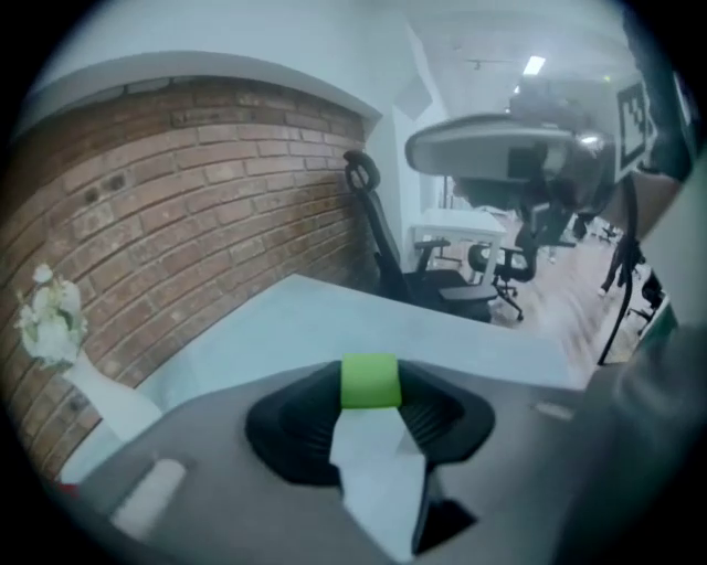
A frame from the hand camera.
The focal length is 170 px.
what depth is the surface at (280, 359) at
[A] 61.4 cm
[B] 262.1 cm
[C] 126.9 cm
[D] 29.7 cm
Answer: [D] 29.7 cm
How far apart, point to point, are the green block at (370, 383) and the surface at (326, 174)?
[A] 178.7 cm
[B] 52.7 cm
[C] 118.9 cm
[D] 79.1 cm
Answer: [D] 79.1 cm
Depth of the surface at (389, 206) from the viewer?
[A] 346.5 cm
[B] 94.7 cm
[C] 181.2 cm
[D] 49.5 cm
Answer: [B] 94.7 cm
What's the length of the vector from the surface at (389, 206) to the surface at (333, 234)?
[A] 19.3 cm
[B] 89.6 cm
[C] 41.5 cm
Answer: [C] 41.5 cm
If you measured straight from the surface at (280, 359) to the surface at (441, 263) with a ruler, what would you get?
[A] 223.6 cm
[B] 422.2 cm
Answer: [A] 223.6 cm
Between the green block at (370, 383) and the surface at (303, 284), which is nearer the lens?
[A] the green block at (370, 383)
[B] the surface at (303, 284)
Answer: [A] the green block at (370, 383)
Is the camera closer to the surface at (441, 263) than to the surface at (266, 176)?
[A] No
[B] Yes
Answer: [A] No
